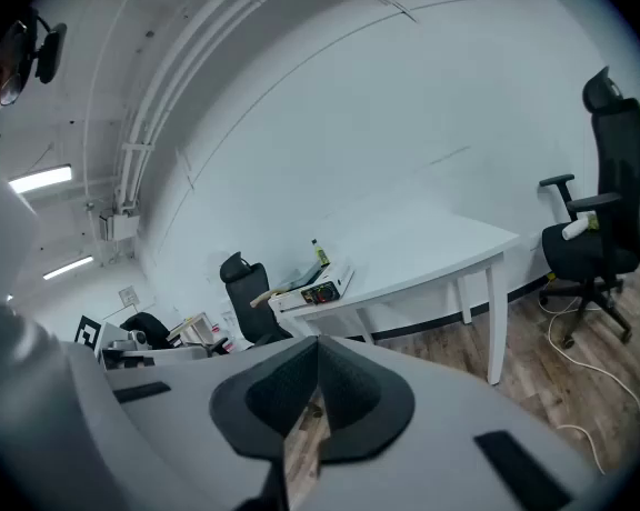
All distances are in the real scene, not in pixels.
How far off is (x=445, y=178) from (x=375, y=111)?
57.6 cm

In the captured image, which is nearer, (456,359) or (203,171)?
(456,359)

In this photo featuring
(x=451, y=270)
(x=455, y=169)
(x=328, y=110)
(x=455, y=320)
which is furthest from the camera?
(x=455, y=320)

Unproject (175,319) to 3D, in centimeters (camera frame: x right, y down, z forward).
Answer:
(-267.0, 119.0, 242.3)

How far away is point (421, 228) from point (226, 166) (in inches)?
65.34

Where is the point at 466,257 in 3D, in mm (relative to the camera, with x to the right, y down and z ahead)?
(418, 6, 392)

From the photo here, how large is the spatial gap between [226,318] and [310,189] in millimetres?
1562

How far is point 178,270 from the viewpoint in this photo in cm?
236.9

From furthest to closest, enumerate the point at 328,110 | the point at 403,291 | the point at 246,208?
the point at 246,208
the point at 328,110
the point at 403,291

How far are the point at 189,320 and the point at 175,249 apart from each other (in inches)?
49.39

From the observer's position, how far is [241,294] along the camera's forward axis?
1195 mm

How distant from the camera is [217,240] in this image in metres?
1.67

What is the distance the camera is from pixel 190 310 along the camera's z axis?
2688 mm

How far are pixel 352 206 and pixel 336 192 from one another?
141mm

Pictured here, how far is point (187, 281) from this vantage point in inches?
91.82

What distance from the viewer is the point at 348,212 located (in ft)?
3.50

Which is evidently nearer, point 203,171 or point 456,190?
point 456,190

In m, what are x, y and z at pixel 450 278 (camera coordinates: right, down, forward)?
(0.387, 0.069, 0.423)

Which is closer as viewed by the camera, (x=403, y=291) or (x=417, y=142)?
(x=403, y=291)

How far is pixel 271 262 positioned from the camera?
1.45 m

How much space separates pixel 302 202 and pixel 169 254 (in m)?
2.81

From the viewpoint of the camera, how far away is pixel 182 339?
3587 millimetres

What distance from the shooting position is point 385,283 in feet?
1.69
